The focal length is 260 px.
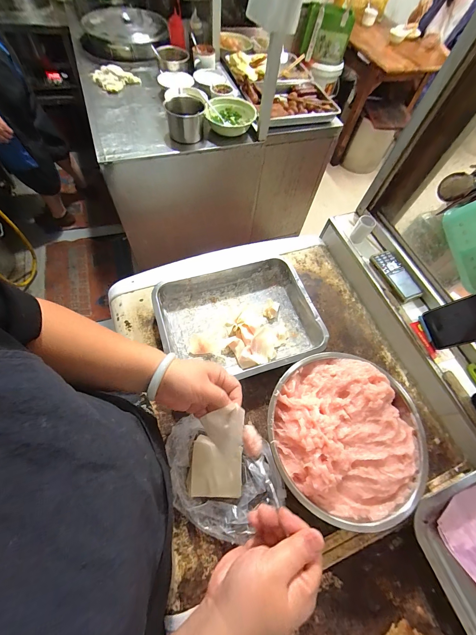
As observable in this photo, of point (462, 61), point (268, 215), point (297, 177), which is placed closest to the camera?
point (462, 61)

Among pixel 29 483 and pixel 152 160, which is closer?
pixel 29 483

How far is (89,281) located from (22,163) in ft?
2.138

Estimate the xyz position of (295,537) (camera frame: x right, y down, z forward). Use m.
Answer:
(0.056, 0.214, 0.255)

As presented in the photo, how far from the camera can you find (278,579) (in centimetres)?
22.9

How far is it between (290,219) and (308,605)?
66.13 inches

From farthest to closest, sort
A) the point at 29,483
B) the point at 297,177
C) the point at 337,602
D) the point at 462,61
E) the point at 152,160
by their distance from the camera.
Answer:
the point at 297,177
the point at 152,160
the point at 462,61
the point at 337,602
the point at 29,483

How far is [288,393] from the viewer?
418 mm

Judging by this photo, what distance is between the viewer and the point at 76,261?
170.6cm

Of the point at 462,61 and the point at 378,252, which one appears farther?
the point at 378,252

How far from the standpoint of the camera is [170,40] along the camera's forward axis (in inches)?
49.11

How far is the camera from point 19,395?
19.4 cm

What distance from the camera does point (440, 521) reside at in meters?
0.402

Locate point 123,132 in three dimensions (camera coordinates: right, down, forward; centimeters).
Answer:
(-45.0, -72.7, 102.5)

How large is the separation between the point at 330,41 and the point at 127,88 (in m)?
1.504

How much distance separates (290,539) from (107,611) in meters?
0.164

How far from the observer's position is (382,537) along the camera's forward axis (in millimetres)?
398

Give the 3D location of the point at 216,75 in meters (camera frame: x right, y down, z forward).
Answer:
(-0.097, -1.090, 1.178)

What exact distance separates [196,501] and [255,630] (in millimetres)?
201

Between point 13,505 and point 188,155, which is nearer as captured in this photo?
point 13,505

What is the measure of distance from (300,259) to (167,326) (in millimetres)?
366

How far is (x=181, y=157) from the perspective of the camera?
1.048m

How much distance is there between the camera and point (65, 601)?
15.8 centimetres
